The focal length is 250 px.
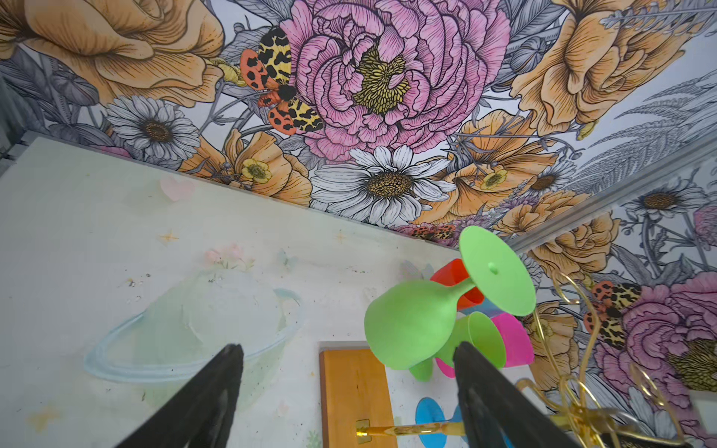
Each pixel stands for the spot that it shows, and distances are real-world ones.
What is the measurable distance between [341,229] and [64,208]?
45.7 centimetres

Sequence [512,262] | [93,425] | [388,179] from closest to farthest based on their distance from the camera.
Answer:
[512,262] → [93,425] → [388,179]

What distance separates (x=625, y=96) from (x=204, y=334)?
80.8 cm

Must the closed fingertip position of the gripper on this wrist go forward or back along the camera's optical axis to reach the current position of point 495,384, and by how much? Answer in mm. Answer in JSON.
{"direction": "back", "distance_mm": 19}

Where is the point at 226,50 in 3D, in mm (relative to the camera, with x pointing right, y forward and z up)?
(-167, 343, 210)

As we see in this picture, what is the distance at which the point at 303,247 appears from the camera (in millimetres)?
522

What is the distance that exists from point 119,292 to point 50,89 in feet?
0.951

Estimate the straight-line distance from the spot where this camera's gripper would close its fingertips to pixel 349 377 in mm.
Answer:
374

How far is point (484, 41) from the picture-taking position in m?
0.369

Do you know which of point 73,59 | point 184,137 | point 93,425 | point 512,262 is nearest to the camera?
point 512,262

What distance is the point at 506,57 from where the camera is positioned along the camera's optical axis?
1.278ft

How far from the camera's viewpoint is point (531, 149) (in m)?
0.538

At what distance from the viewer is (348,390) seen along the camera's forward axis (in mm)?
402

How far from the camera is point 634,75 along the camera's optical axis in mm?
433

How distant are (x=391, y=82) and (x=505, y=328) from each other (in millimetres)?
474

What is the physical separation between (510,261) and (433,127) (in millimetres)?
314

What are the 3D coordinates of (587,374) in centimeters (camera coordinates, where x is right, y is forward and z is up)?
(61.8, 65.5, -38.6)

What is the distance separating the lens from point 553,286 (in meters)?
0.756

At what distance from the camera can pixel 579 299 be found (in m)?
0.699

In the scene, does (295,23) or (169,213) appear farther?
(169,213)

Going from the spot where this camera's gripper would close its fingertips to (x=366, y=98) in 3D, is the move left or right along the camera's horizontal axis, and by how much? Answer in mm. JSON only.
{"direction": "right", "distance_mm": 29}

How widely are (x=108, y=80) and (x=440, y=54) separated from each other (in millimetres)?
479

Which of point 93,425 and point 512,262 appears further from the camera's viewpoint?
point 93,425

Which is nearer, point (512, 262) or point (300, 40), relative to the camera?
point (512, 262)

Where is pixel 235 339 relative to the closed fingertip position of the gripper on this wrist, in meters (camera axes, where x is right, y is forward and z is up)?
(-0.169, 0.283, -0.123)

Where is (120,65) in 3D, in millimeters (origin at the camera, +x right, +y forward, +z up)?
(-311, 343, 191)

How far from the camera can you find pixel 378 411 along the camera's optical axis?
1.342ft
